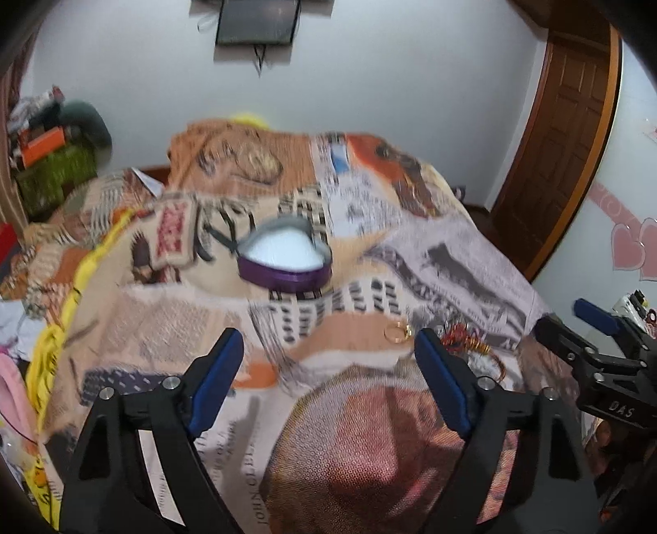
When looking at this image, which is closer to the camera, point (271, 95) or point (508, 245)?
point (271, 95)

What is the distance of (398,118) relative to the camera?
136.7cm

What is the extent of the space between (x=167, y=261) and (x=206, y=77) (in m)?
1.310

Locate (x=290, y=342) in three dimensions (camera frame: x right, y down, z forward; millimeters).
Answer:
(-35, 69, 214)

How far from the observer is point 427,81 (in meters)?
1.196

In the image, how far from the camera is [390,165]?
68.5 cm

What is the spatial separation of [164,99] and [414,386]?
63.10 inches

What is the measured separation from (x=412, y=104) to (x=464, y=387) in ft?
5.547

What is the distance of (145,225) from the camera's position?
0.904 feet

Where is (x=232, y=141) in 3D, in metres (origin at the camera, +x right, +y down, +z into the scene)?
(-0.237, -0.300, 0.534)

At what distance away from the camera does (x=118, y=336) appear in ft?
0.574

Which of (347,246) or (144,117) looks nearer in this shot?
(347,246)

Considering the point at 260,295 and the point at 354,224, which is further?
the point at 354,224

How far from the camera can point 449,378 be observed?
0.075 m

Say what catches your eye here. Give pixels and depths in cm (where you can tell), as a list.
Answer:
- blanket [173, 329]: 18.9 cm
- gold ring [395, 331]
- tangled bracelets [466, 339]
- open heart-shaped purple box [286, 257]: 27.2 cm

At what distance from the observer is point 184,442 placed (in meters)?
0.045

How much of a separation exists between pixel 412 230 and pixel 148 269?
0.342 m

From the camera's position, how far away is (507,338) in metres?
0.191
